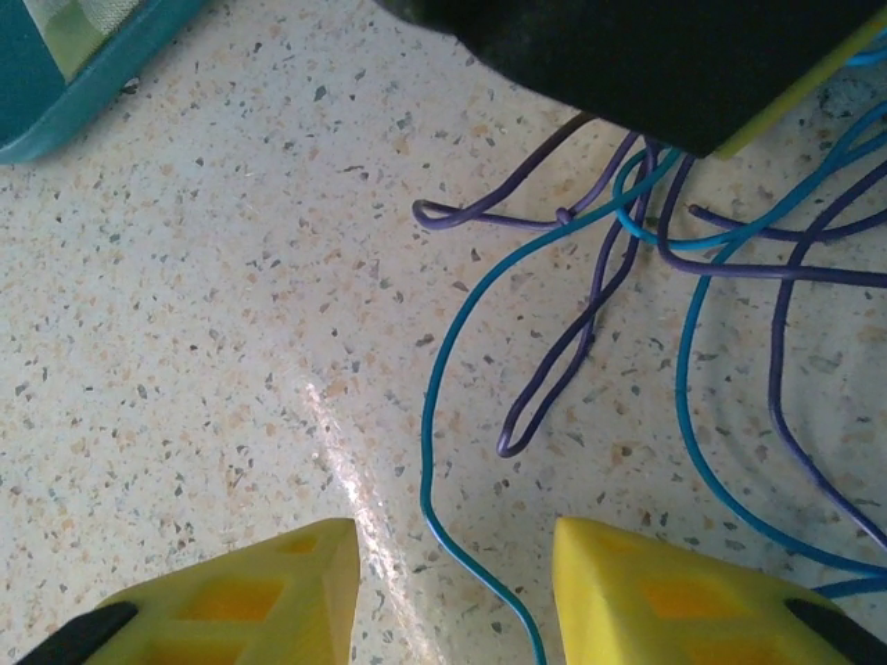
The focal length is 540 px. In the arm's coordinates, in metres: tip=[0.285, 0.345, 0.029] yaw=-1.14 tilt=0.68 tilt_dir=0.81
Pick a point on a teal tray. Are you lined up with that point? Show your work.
Teal tray: at (45, 110)
Going straight down, the gripper lands at: (481, 520)
Gap right in the image ≈ -0.123 m
Gap up in the image ≈ 0.111 m
Image right, in the arm's axes = (cos(yaw), sin(yaw)) = (cos(-1.14), sin(-1.14)) = (0.418, -0.909)
Image up, in the arm's axes = (-sin(yaw), cos(yaw)) = (0.909, 0.418)
Move = gap right * image right + gap up * image up = -0.123 * (0.418, -0.909) + 0.111 * (0.909, 0.418) = (0.049, 0.158) m
New position = tip + move = (0.285, 0.345) + (0.049, 0.158) = (0.334, 0.503) m
Length of the move = sqrt(0.049^2 + 0.158^2) = 0.165 m
Lined up (within 0.02 m)? 0.165 >= 0.02, so no
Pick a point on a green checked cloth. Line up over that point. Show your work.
Green checked cloth: at (75, 28)
Going straight down, the gripper lands at: (481, 520)
Gap right in the image ≈ -0.112 m
Gap up in the image ≈ 0.132 m
Image right, in the arm's axes = (cos(yaw), sin(yaw)) = (cos(-1.14), sin(-1.14)) = (0.418, -0.909)
Image up, in the arm's axes = (-sin(yaw), cos(yaw)) = (0.909, 0.418)
Move = gap right * image right + gap up * image up = -0.112 * (0.418, -0.909) + 0.132 * (0.909, 0.418) = (0.073, 0.157) m
New position = tip + move = (0.285, 0.345) + (0.073, 0.157) = (0.358, 0.502) m
Length of the move = sqrt(0.073^2 + 0.157^2) = 0.173 m
Already lined up (within 0.02 m)? 0.173 >= 0.02, so no
